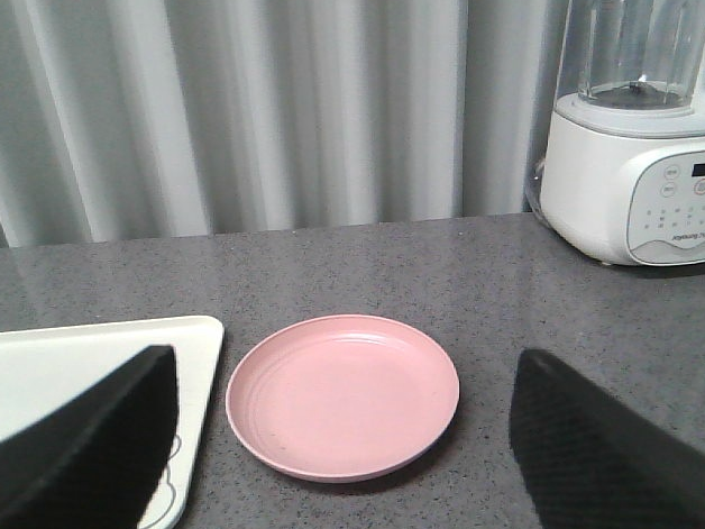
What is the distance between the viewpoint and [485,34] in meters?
0.75

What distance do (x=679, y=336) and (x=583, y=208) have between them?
0.17 meters

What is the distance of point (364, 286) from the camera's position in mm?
666

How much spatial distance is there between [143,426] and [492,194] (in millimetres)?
805

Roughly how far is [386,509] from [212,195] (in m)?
0.54

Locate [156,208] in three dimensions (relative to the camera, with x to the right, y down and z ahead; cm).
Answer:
(-29.1, -8.4, 83.1)

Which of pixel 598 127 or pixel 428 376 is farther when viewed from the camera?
pixel 598 127

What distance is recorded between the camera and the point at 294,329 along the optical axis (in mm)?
549

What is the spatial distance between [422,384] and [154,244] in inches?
18.98

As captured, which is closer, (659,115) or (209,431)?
(209,431)

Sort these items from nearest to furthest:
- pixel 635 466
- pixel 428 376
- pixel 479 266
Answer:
1. pixel 635 466
2. pixel 428 376
3. pixel 479 266

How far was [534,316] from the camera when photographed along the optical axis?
595 millimetres

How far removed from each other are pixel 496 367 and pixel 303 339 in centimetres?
18.5

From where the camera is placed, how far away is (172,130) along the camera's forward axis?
74.9 centimetres

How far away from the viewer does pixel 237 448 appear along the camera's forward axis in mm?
454

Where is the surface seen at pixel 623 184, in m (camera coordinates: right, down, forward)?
(0.284, -0.084, 0.590)

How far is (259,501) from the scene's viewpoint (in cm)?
41.2

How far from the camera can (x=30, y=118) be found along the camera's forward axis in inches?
30.06

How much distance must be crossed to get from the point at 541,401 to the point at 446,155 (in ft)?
2.33

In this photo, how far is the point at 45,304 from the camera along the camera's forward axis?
66.8 centimetres

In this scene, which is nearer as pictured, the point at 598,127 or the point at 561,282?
the point at 598,127

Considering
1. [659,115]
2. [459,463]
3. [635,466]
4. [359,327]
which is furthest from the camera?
[659,115]

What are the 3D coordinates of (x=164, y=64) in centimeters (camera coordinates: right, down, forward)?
(-23.8, -25.3, 70.5)
